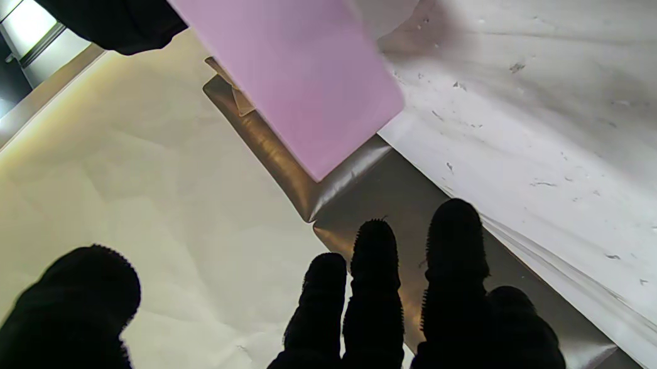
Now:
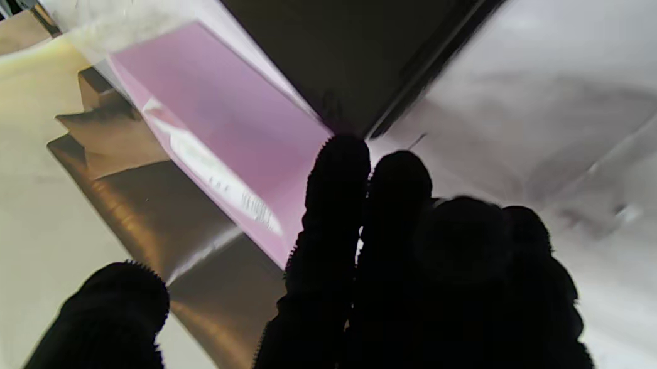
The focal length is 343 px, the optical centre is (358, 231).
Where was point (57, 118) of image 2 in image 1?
[206, 61]
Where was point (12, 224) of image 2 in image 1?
[188, 164]
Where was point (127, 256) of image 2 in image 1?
[277, 187]
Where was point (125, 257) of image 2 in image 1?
[276, 188]
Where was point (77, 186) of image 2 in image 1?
[230, 123]
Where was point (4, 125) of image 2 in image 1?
[169, 75]
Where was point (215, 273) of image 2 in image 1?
[356, 201]
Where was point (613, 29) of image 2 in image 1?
out of view
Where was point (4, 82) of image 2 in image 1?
hidden
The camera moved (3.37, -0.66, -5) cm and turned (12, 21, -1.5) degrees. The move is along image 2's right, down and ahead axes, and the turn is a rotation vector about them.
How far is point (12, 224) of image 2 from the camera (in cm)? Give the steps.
In image 1: (188, 164)
Lens distortion: too large to triangulate
Estimated depth ~ 53.8 cm
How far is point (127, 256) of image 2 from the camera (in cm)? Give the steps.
In image 1: (277, 187)
Lens distortion: small
With the camera's turn undone = (277, 187) rotated by (-12, -21, 1.5) degrees = (125, 254)
Shift in x = 125 - 127 = -2 px, too small to triangulate
Estimated depth ~ 54.4 cm
